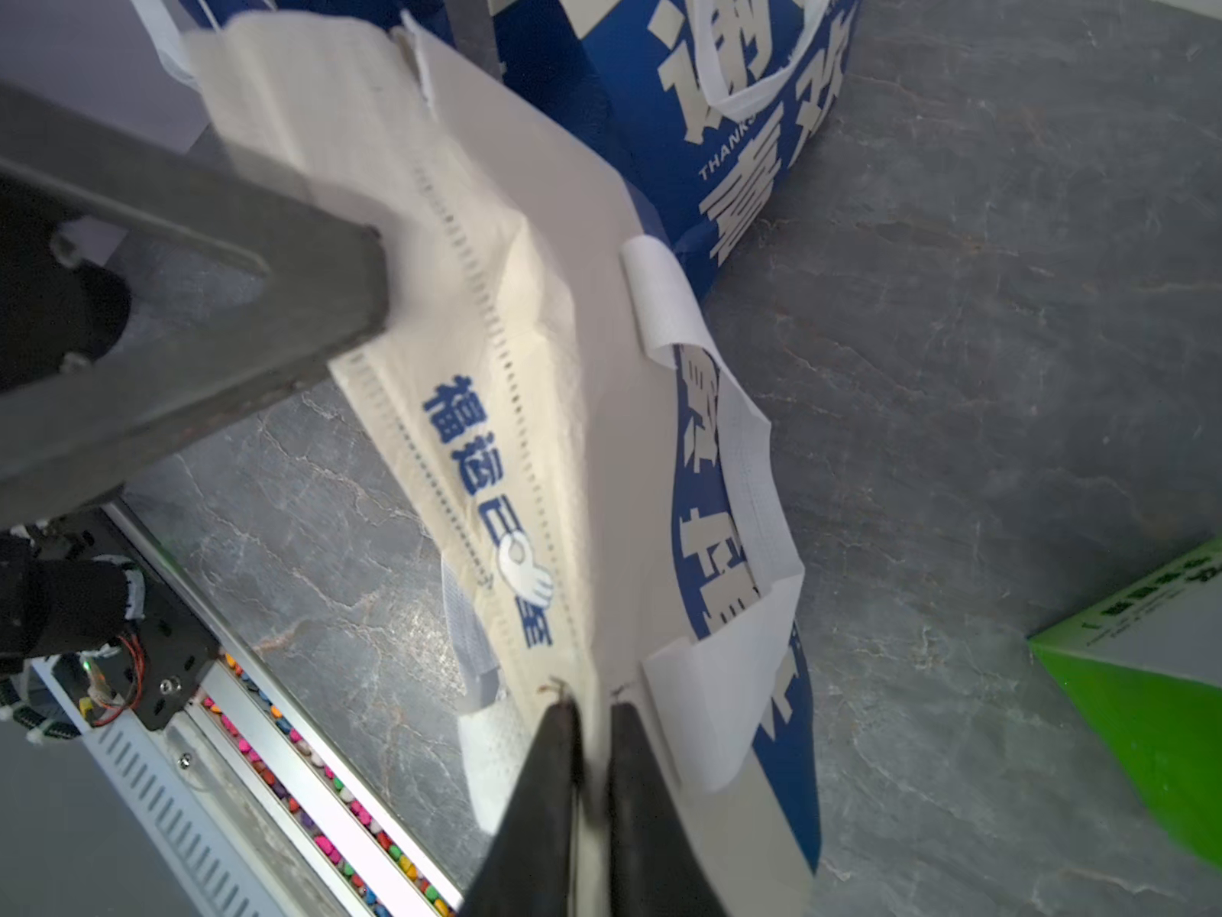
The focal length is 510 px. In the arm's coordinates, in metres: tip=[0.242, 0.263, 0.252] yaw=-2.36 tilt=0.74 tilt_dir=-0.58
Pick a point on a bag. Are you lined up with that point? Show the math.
Bag: at (558, 415)
Where the gripper would land, going straight down: (660, 634)
Error right in the picture: about -0.001 m
Error up in the picture: about 0.052 m
Picture right, in the arm's axes = (cos(yaw), sin(yaw)) = (cos(-2.36), sin(-2.36)) = (-0.710, -0.704)
Picture up, in the arm's axes = (-sin(yaw), cos(yaw)) = (0.704, -0.710)
Move = error right * picture right + error up * picture up = -0.001 * (-0.710, -0.704) + 0.052 * (0.704, -0.710) = (0.037, -0.036) m
Goal = tip + move = (0.242, 0.263) + (0.037, -0.036) = (0.279, 0.227) m
Length of the move = sqrt(0.037^2 + (-0.036)^2) = 0.052 m
Lined up (within 0.02 m)? 0.052 >= 0.02, so no
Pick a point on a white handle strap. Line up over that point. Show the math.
White handle strap: at (746, 103)
Where the gripper would land, going straight down: (660, 634)
Error right in the picture: about 0.054 m
Error up in the picture: about 0.226 m
Picture right, in the arm's axes = (cos(yaw), sin(yaw)) = (cos(-2.36), sin(-2.36)) = (-0.710, -0.704)
Picture up, in the arm's axes = (-sin(yaw), cos(yaw)) = (0.704, -0.710)
Move = error right * picture right + error up * picture up = 0.054 * (-0.710, -0.704) + 0.226 * (0.704, -0.710) = (0.121, -0.198) m
Goal = tip + move = (0.242, 0.263) + (0.121, -0.198) = (0.363, 0.065) m
Length of the move = sqrt(0.121^2 + (-0.198)^2) = 0.232 m
Lined up before the move (within 0.02 m)? 0.232 >= 0.02, so no
